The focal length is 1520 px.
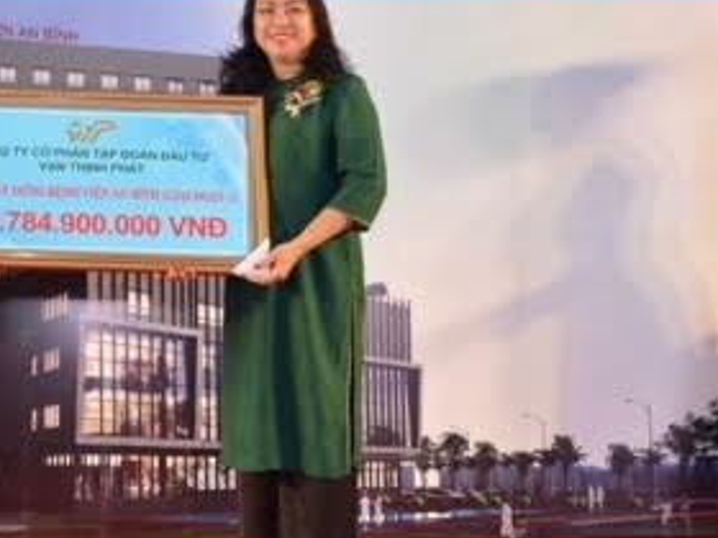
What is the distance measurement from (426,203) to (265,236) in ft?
6.53

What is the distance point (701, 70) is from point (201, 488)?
2176 millimetres

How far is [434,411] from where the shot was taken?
5.06m

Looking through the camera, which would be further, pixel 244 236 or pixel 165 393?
pixel 165 393

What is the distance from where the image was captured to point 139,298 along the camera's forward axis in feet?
16.2

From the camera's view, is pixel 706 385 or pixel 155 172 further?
pixel 706 385

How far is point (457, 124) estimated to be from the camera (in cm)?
511

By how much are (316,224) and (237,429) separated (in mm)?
477

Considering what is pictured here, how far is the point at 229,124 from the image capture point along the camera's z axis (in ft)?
10.6

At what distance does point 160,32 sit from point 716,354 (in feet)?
6.98

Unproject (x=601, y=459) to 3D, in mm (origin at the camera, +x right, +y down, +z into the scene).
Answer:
(789, 624, 5101)

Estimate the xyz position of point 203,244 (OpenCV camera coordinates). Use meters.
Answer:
(-0.32, -0.05, 3.14)

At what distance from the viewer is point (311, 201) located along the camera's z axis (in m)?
3.24

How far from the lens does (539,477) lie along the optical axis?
5.07m

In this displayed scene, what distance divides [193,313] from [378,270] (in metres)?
0.63

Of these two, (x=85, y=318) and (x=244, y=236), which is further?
(x=85, y=318)

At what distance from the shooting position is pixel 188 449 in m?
4.98

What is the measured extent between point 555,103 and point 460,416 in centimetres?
109

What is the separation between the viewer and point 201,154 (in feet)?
10.5

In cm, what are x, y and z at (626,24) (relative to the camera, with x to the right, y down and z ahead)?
(90, -83, 518)

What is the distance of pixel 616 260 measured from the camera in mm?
5136
